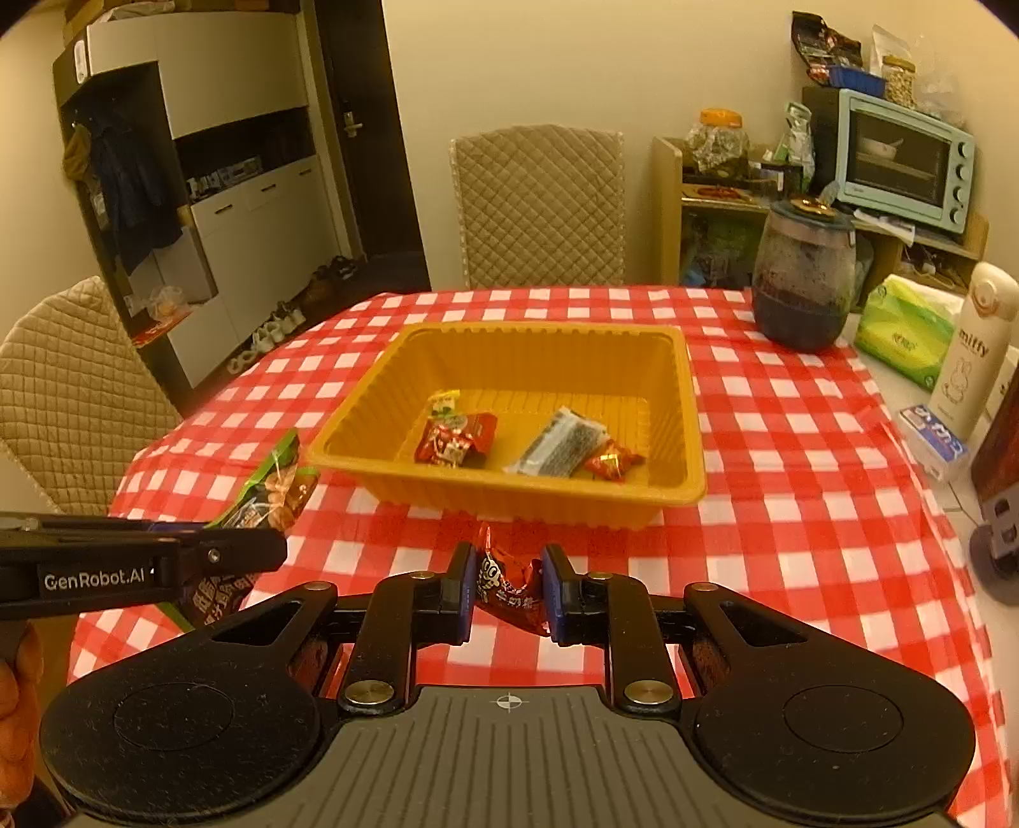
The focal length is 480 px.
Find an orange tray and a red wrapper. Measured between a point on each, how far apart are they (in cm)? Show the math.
Orange tray: at (624, 378), depth ≈ 43.5 cm
Red wrapper: at (454, 438), depth ≈ 37.3 cm
Offset in the image plane ≈ 16.1 cm
Depth offset = 43.5 - 37.3 = 6.2 cm
Total distance = √(offset in the image plane² + depth offset²) = √(16.1² + 6.2²) = 17.3 cm
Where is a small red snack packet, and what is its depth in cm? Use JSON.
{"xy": [507, 582], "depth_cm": 12.9}
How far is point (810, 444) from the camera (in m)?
0.365
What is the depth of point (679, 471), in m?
0.292
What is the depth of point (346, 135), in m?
2.598
